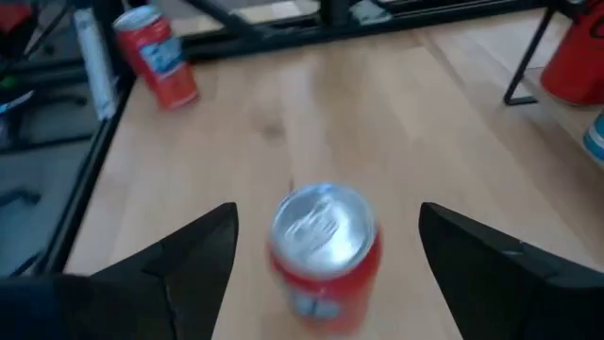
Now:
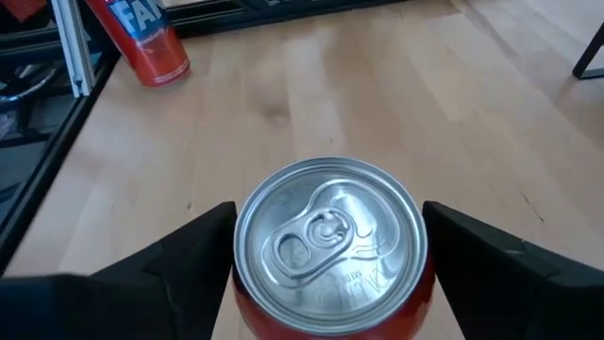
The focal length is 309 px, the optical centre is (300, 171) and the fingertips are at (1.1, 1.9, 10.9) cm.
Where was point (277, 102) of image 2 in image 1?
[274, 122]
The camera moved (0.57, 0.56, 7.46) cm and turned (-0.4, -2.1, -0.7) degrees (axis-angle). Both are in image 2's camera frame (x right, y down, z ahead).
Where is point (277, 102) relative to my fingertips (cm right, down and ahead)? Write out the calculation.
Same point in image 1: (274, 122)
Lens distortion: small
With the camera's turn undone = (274, 122) rotated by (0.4, 2.1, 0.7) degrees = (286, 120)
Disparity in y = 120 - 102 = 18 px
Pixels from centre = 120 - 171 = -51 px
Depth = (focal length · move down - pixels from centre · move ahead) / disparity = (309 · 0.56 - (-51) · 7.46) / 18 = (173.04 - (-380.46)) / 18 = 553.5 / 18 = 30.8 cm
Right of the camera = (x - centre x) · depth / focal length = (277 - 300) · 30.8 / 309 = -2.3 cm
Down from the camera = (y - centre y) · depth / focal length = (102 - 171) · 30.8 / 309 = -6.9 cm
Offset = (right, down, depth) - fingertips = (-2.3, -6.9, 30.8) - (1.1, 1.9, 10.9) = (-3.4, -8.8, 19.9) cm
Between the fingers? no
